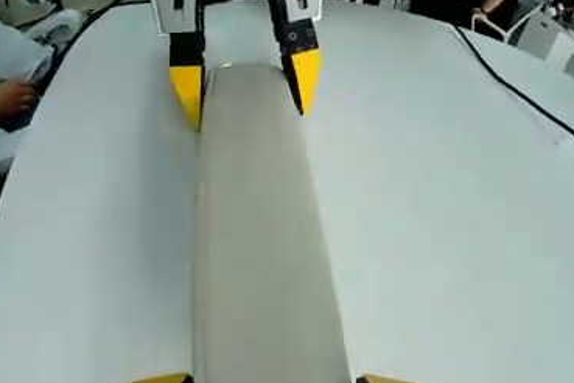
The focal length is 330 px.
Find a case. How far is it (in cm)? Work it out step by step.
Location: (259, 295)
Edge pixels: (193, 270), (330, 263)
Size in pixels = sqrt((330 - 193)^2 + (270 - 263)^2) = 137 px
True size ≈ 5.5 cm
Distance = focal length * true size / size in pixels = 330 * 5.5 / 137 = 13.2 cm
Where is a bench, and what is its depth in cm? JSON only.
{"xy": [469, 263], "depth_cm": 18.7}
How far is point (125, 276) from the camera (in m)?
0.158
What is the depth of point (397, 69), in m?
0.316
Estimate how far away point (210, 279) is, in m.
0.124
